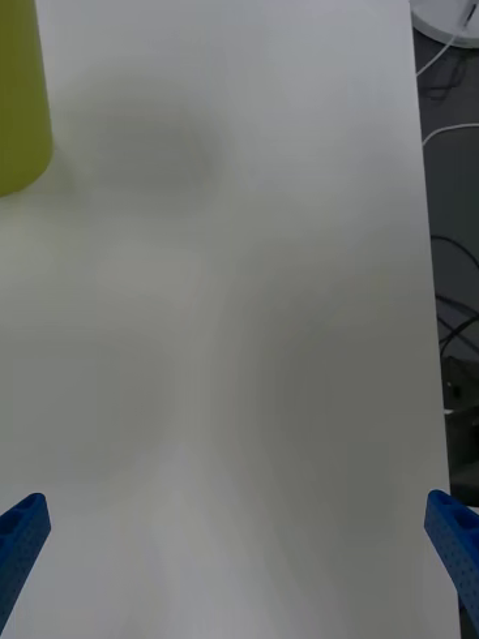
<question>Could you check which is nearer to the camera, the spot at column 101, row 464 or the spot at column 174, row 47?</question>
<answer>The spot at column 101, row 464.</answer>
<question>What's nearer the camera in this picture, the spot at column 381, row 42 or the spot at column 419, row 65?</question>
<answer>The spot at column 381, row 42.</answer>
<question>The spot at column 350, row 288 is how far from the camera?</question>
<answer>Approx. 519 millimeters.</answer>
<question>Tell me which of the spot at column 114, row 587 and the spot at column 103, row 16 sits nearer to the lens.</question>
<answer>The spot at column 114, row 587.</answer>
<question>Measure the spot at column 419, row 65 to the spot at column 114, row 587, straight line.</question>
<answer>Approx. 2275 millimeters.</answer>
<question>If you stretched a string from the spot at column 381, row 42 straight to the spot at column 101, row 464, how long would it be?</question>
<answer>Approx. 679 millimeters.</answer>
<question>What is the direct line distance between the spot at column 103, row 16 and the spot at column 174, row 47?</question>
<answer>Approx. 110 millimeters.</answer>
